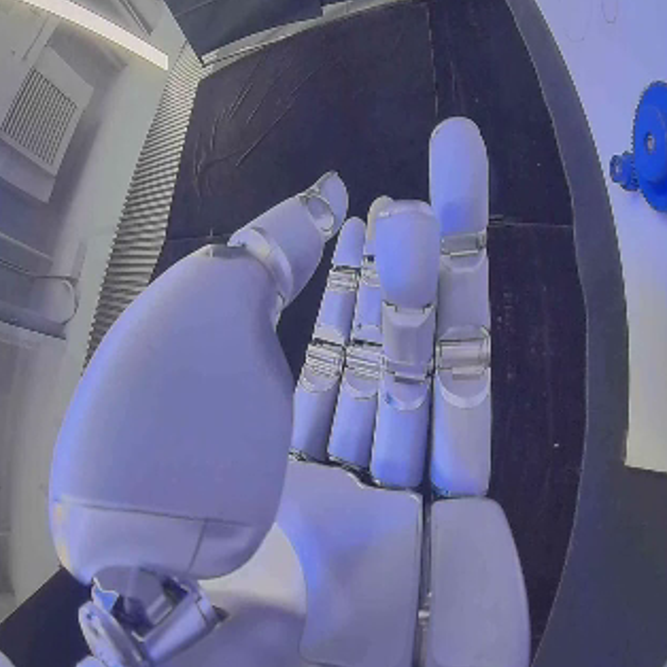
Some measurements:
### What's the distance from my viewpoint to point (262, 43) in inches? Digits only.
39.9

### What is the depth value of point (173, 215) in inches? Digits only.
39.3

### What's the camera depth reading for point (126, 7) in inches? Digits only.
57.2

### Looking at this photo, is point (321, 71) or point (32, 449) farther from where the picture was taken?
point (32, 449)

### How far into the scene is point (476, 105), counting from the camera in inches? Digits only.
26.2

